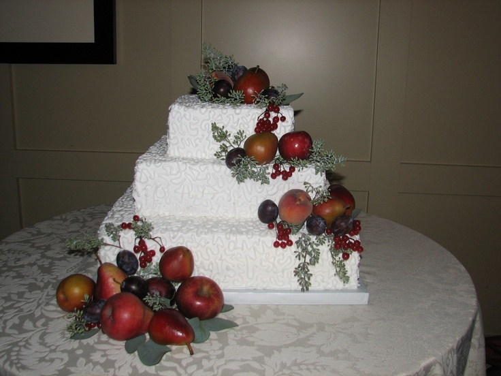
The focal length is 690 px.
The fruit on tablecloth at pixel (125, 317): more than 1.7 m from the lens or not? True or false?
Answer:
False
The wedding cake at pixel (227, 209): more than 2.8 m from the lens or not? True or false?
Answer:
False
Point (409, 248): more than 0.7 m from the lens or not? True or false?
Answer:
True
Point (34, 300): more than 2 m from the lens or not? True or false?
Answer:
False
